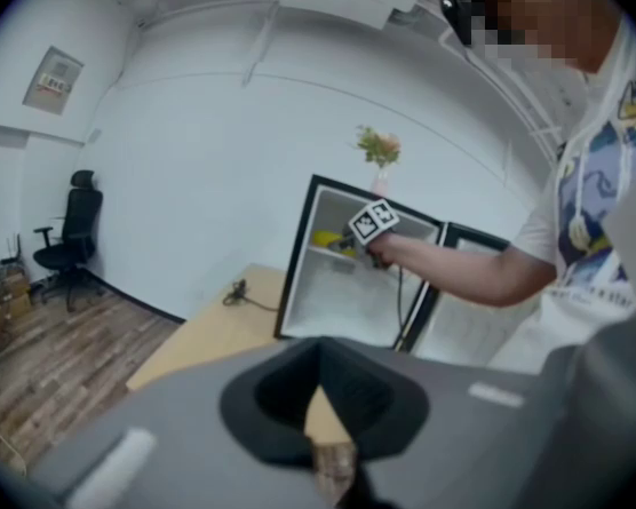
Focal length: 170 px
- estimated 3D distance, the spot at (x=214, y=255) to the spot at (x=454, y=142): 2249 millimetres
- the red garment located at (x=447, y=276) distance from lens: red garment not visible
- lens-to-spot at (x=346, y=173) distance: 1113 millimetres
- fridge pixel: (x=331, y=297)
